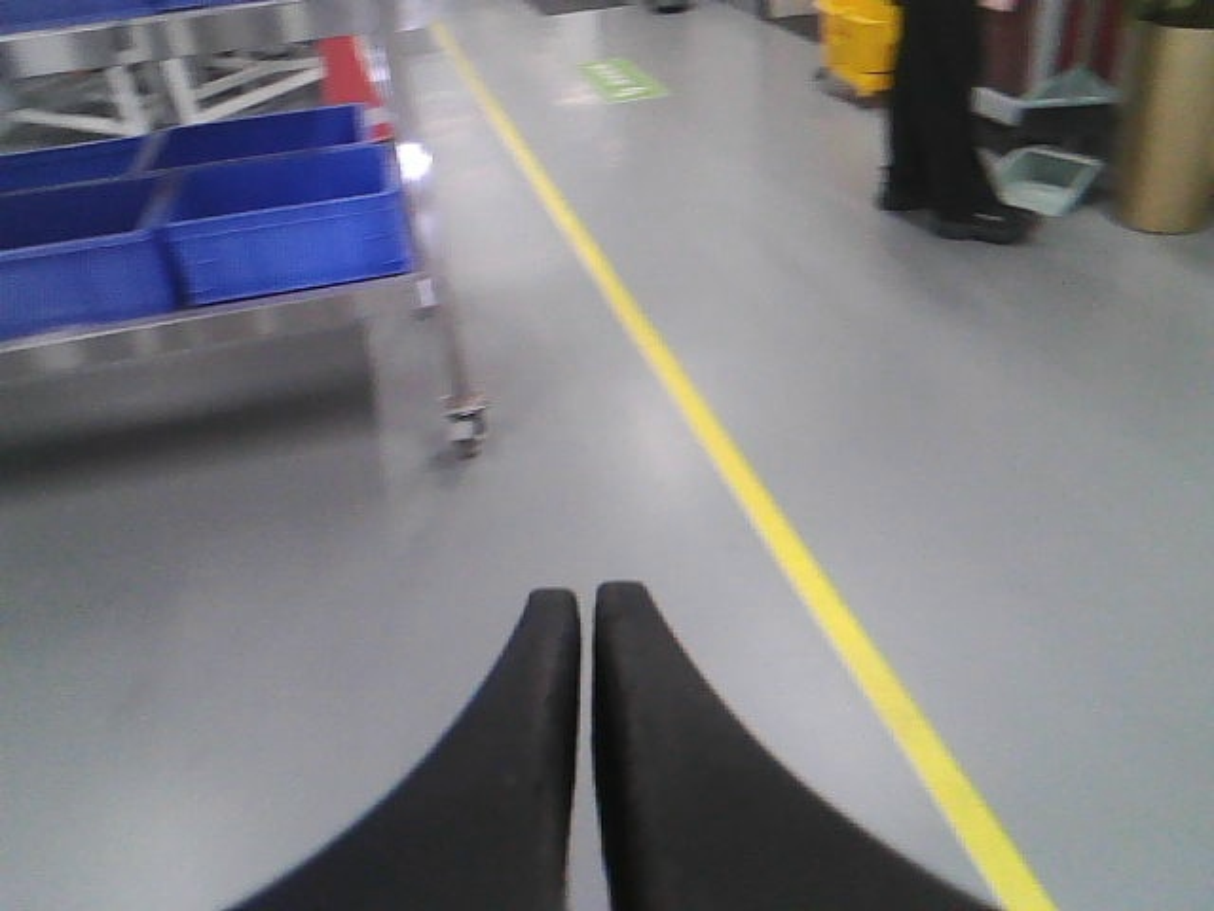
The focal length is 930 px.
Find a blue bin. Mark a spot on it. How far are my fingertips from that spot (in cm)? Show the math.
Where the fingertips would meet: at (587, 648), depth ≈ 12.0 cm
Blue bin: at (310, 219), depth ≈ 168.6 cm
Forward = object depth - fingertip depth = 168.6 - 12.0 = 156.6 cm
Right of the fingertips ≈ -49.5 cm
Down from the fingertips ≈ -38.1 cm
Total distance = sqrt(forward^2 + right^2 + down^2) = sqrt(156.6^2 + (-49.5)^2 + (-38.1)^2) = 168.6 cm
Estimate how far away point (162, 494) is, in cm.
191.1
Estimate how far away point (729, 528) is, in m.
1.68
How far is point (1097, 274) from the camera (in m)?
2.43
